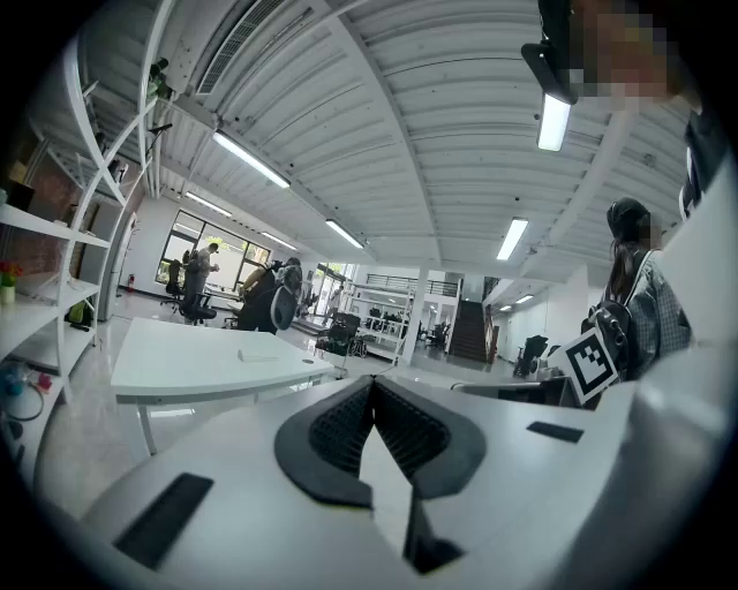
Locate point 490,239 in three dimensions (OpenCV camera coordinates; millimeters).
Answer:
(2290, -1010, 2838)

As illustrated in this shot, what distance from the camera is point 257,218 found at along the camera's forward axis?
367.9 cm

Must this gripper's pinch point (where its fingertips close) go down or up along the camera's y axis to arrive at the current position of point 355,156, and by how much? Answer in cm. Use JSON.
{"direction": "up", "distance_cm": 179.1}

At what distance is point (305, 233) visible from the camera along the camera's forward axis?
179.21 inches

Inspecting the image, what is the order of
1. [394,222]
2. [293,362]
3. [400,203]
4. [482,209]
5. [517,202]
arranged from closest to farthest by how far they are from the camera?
[293,362], [517,202], [482,209], [400,203], [394,222]

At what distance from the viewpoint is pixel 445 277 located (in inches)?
197.18

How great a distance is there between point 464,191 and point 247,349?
2806 millimetres

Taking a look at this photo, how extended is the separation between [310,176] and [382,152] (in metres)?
1.256

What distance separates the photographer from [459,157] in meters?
1.530

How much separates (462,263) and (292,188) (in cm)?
411.5

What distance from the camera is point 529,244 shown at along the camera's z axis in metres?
2.563

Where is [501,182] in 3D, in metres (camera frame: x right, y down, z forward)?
(1.621, -1.359, 1.633)

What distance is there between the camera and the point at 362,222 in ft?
11.668

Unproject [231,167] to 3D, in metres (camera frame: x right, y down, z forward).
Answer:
(-2.424, -2.185, 2.158)

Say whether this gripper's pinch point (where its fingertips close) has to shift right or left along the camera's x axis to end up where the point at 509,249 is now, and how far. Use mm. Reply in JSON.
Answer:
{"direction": "right", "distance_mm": 2145}

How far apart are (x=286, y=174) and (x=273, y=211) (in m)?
1.590

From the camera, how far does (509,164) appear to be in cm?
134.9

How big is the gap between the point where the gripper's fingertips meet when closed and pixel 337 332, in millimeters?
2588

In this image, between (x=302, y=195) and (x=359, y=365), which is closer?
(x=302, y=195)

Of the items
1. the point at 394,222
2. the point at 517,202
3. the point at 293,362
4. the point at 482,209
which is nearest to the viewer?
the point at 293,362

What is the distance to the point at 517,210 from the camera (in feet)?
6.359

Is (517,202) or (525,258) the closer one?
(517,202)

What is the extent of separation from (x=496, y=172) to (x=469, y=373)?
4.146 m

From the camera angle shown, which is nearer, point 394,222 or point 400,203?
point 400,203

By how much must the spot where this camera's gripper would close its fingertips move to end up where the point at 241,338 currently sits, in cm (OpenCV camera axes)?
(-69.8, 19.5, 68.7)

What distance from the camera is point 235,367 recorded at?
0.491 meters

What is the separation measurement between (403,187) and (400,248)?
2.110 meters
